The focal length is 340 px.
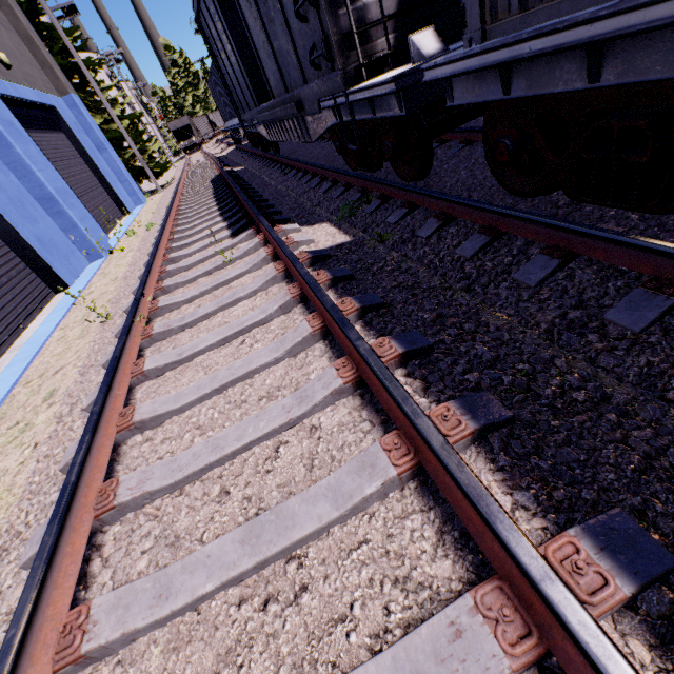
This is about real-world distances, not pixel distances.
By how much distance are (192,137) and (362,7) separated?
5353 centimetres

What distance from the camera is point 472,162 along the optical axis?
5211 mm

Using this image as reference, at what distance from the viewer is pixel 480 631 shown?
115cm

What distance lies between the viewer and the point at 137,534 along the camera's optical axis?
81.7 inches

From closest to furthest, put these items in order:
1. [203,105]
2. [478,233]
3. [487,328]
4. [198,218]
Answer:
[487,328] → [478,233] → [198,218] → [203,105]

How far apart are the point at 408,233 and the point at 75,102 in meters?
19.2

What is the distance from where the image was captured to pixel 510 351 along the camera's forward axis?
230 cm

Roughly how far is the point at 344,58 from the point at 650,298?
4259mm

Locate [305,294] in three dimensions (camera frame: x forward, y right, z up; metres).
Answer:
(3.44, -0.32, 0.44)

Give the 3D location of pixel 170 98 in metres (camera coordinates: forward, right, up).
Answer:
(75.31, -37.30, 53.31)

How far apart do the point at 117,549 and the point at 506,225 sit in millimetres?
3954

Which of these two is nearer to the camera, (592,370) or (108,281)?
(592,370)

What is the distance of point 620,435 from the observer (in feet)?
5.40

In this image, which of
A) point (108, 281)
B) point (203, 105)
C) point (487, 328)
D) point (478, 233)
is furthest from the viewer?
point (203, 105)

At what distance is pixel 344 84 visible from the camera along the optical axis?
4.34 metres

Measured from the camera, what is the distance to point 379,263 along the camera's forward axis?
388 centimetres

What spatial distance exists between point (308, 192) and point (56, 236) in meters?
6.81

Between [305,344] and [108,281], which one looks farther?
[108,281]

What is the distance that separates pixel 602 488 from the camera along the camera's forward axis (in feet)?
4.86

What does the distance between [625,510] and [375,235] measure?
3.87 m

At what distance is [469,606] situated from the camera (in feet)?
3.97

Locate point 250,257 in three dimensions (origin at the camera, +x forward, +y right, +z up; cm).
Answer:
(534, -138, 126)

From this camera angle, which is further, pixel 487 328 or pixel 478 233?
pixel 478 233
